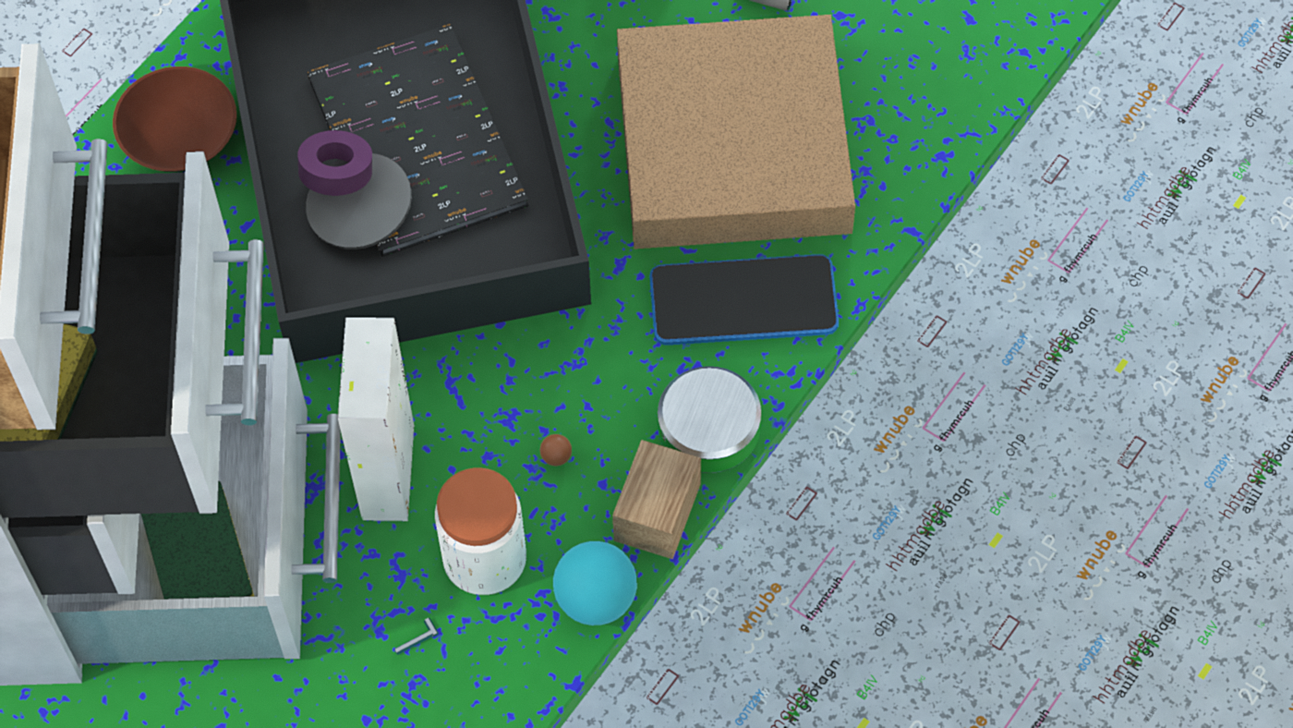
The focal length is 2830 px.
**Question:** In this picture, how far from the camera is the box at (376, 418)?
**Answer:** 2.15 m

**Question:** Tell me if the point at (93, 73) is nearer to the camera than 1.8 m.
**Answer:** Nope

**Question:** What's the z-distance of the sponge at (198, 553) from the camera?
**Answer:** 2.27 m

